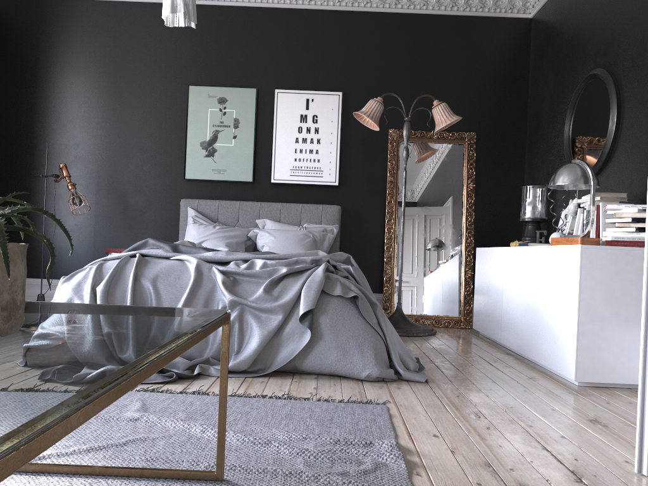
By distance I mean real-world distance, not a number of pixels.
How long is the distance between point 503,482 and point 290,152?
490cm

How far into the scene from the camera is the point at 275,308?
11.4 ft

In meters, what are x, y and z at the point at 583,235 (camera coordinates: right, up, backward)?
(1.72, 0.13, -3.72)

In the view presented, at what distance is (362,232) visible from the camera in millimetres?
6378

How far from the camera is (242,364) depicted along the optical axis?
337cm

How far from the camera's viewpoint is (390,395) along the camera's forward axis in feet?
10.1

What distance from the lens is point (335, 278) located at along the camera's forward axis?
374 centimetres

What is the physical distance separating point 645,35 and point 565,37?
1.49 m

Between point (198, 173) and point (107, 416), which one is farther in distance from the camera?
point (198, 173)

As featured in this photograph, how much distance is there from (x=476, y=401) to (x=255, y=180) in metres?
4.06

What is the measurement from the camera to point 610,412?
115 inches

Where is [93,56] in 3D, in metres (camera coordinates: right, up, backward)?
(-2.62, 2.25, -6.39)

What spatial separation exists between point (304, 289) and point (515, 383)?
1447 millimetres

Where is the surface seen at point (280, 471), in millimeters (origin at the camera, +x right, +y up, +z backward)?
(-149, -737, -1906)

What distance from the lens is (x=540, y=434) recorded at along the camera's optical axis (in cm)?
250

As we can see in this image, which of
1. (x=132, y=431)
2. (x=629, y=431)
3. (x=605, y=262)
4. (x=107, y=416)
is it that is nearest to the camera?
(x=132, y=431)

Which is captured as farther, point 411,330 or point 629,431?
point 411,330

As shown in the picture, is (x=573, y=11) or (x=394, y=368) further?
(x=573, y=11)

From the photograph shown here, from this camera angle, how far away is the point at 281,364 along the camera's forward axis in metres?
3.41

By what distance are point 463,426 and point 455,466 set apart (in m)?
0.51

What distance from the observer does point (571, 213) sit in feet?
14.3

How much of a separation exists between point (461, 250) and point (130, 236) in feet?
12.2

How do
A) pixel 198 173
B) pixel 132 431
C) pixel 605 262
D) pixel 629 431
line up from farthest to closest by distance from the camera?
pixel 198 173 > pixel 605 262 > pixel 629 431 > pixel 132 431
